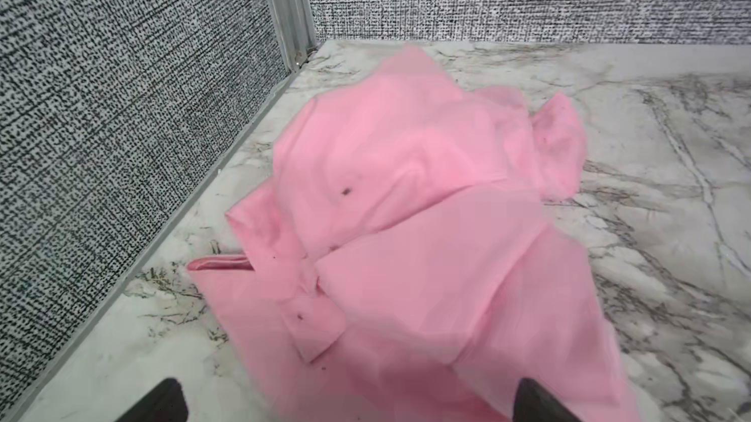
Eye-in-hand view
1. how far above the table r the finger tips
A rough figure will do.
Approx. 0.08 m.
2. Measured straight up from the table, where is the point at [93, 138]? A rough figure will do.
Approx. 0.05 m.
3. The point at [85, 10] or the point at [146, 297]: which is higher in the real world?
The point at [85, 10].
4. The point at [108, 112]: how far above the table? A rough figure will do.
Approx. 0.06 m.
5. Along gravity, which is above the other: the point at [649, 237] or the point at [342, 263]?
The point at [342, 263].
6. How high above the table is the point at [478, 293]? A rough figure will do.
Approx. 0.06 m.
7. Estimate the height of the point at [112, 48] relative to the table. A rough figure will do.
Approx. 0.09 m.
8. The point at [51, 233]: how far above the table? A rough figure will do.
Approx. 0.02 m.
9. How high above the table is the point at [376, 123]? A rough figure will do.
Approx. 0.08 m.
